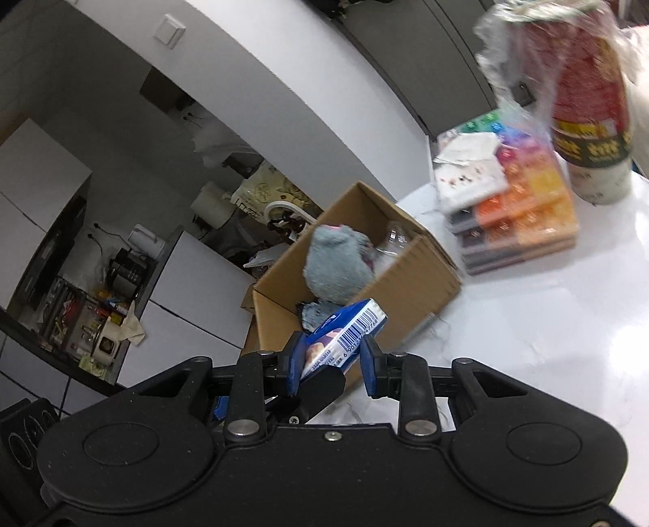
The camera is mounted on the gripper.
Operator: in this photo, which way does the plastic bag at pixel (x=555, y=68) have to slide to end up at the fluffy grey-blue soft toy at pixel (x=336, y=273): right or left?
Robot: Left
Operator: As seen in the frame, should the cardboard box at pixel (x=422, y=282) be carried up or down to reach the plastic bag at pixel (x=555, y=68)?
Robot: Up
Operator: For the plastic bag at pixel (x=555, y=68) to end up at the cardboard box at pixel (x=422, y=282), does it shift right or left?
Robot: Left
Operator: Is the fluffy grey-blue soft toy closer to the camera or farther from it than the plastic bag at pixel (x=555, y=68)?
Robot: Farther
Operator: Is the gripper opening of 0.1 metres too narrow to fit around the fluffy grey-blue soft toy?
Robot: Nope
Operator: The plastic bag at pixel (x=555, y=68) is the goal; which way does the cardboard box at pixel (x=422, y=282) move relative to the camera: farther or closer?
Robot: Closer
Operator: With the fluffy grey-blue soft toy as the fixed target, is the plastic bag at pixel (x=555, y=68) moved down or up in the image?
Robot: Down
